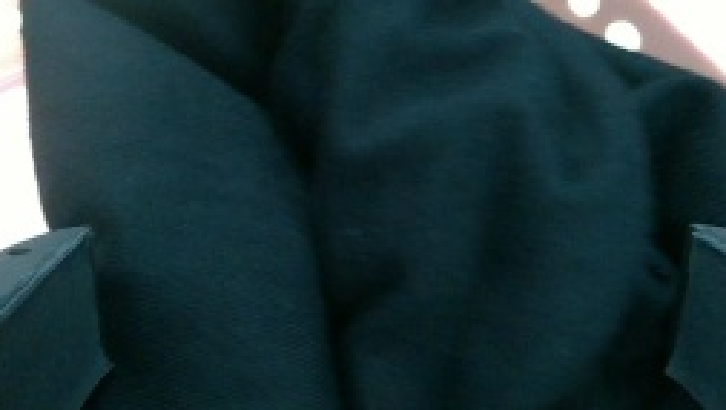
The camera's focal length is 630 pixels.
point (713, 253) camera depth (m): 0.085
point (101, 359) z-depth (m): 0.088
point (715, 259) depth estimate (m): 0.084
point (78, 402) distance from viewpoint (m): 0.081
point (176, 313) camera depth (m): 0.085
